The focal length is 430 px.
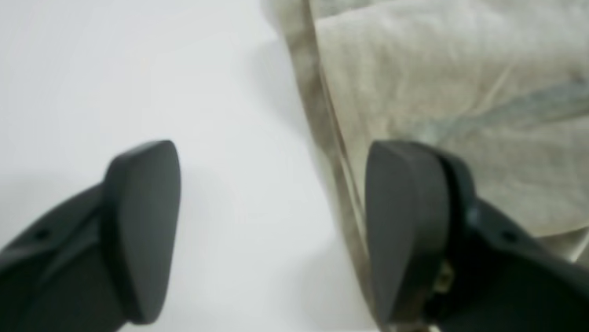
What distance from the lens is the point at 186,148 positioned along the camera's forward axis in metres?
0.212

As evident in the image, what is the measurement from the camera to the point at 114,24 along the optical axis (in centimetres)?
22.0

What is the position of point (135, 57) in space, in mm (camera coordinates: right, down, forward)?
(-80, -55, 217)

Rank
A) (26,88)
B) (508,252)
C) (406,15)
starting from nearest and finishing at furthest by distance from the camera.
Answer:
1. (508,252)
2. (406,15)
3. (26,88)

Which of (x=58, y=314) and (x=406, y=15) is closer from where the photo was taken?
(x=58, y=314)

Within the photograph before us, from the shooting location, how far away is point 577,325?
6.0 cm

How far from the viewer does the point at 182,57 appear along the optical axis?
0.686 ft

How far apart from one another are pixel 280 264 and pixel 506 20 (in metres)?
0.136

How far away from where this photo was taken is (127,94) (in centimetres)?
22.1

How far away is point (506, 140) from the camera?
0.161 meters

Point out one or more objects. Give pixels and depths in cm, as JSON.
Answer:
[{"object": "shirt", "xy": [543, 64], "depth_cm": 15.9}]

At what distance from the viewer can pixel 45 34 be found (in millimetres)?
235

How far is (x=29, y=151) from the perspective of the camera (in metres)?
0.245

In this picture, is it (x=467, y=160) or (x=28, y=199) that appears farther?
(x=28, y=199)

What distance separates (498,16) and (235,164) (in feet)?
0.405

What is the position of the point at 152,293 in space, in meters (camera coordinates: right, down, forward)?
(-0.033, 0.030, 0.097)

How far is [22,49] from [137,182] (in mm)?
204

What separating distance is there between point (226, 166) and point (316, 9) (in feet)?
0.266
